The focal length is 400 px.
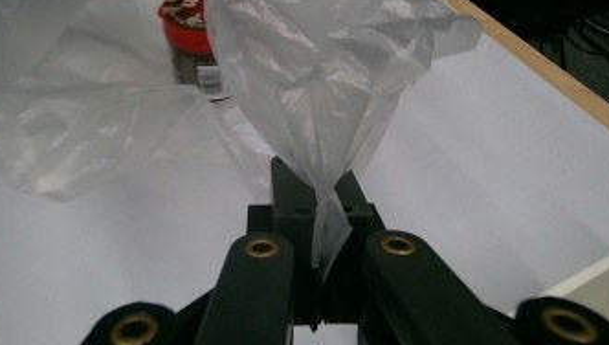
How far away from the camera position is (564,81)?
0.399 meters

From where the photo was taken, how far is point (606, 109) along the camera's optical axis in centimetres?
38.7

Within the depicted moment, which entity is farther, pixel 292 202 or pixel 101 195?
pixel 101 195

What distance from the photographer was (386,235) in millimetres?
76

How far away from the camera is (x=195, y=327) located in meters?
0.062

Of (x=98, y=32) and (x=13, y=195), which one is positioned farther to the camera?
(x=98, y=32)

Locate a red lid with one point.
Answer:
(191, 44)

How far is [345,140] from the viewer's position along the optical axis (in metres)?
0.095

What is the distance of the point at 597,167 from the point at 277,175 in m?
0.323

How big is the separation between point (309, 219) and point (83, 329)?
8.24 inches

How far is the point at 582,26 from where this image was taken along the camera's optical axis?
1.585 metres

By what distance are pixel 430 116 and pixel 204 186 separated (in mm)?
194

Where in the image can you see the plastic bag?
[316,52]

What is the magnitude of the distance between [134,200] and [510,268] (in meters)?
0.256

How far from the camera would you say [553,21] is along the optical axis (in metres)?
1.485

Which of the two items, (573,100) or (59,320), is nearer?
(59,320)

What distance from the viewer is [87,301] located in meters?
0.234

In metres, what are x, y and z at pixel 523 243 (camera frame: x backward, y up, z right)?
(-0.283, -0.047, 0.147)

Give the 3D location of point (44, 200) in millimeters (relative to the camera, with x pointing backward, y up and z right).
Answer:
(-267, -20, -183)
